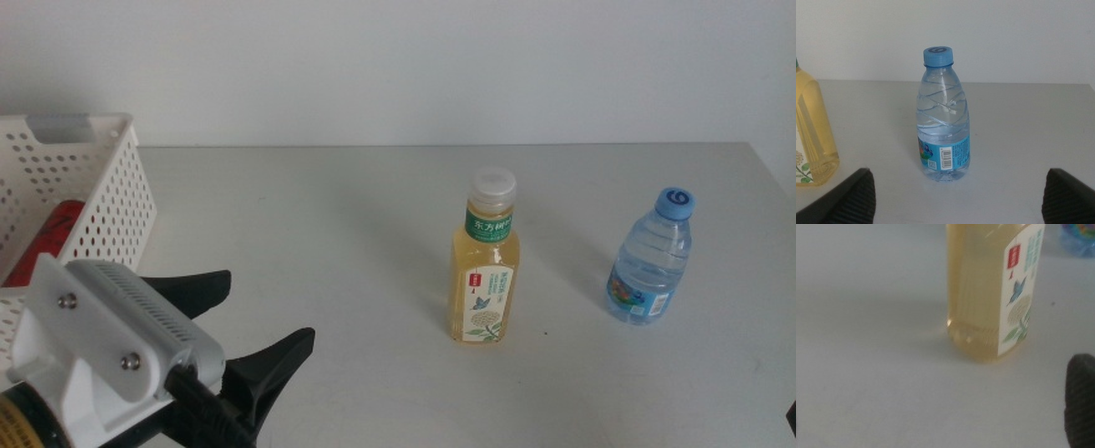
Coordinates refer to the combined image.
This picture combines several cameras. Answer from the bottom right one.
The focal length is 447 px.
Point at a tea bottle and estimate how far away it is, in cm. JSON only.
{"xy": [992, 270], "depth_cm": 31.9}
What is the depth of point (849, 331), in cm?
42.0
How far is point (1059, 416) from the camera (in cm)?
34.1
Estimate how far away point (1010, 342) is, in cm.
38.6
